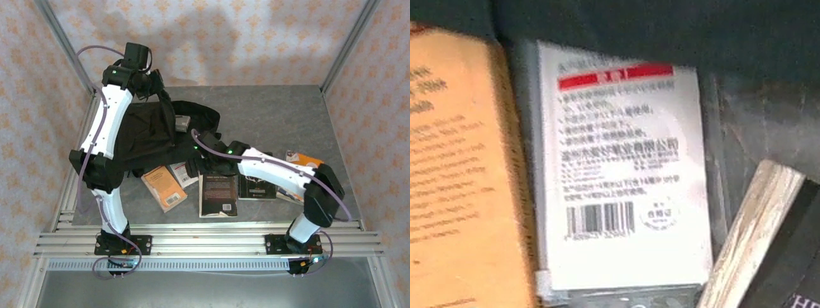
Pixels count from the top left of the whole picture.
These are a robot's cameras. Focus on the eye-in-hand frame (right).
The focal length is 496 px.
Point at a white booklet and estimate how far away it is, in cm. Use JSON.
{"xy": [622, 174], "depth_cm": 21.5}
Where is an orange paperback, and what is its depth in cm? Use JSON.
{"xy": [414, 180], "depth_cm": 22.4}
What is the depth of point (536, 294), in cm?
21.9
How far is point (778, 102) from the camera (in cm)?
21.5
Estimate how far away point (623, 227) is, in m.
0.214
